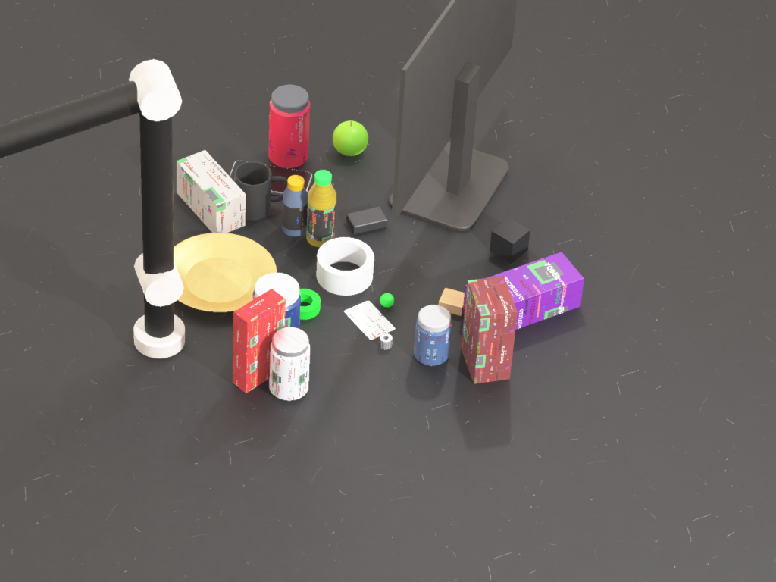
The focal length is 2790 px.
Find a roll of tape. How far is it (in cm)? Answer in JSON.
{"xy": [343, 278], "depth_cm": 497.4}
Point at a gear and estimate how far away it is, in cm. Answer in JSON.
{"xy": [385, 341], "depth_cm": 489.5}
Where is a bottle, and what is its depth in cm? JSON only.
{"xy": [295, 207], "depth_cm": 505.9}
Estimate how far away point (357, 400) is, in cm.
481.5
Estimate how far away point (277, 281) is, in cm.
483.3
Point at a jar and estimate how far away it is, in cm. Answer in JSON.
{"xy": [433, 335], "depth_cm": 482.7}
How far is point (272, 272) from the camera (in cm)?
500.6
